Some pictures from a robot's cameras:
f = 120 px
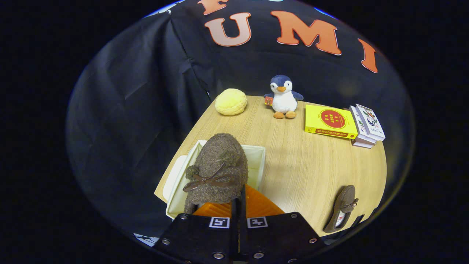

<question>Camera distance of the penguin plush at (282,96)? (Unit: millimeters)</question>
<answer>498 millimeters.</answer>
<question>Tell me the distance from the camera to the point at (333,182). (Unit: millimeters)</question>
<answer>306 millimeters.</answer>
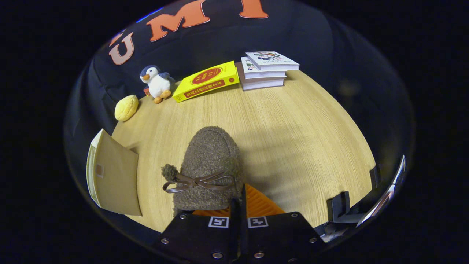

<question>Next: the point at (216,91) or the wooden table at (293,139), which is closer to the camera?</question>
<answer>The wooden table at (293,139).</answer>
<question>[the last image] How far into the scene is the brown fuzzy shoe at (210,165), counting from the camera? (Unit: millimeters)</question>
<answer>126 millimeters.</answer>
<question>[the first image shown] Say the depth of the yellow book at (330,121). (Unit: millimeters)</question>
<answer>421 millimeters.</answer>
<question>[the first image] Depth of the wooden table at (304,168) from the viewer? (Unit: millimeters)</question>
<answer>377 millimeters.</answer>
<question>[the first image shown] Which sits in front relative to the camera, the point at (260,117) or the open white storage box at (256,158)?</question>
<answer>The open white storage box at (256,158).</answer>
